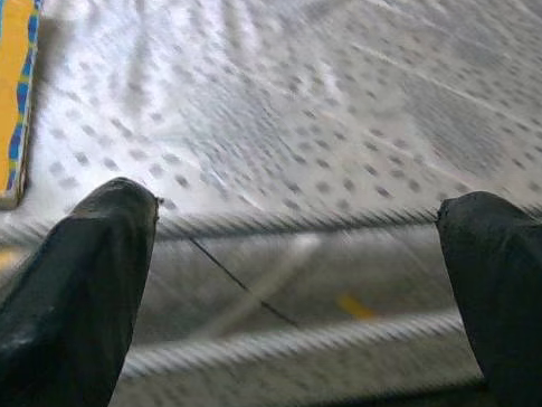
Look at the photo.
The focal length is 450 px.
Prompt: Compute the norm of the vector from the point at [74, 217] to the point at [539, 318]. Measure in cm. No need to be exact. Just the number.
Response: 7

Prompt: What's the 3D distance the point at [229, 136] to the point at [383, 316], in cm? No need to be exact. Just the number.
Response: 14

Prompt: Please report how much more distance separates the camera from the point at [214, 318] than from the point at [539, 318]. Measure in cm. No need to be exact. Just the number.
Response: 17

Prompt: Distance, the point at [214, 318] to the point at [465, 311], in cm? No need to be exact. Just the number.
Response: 16

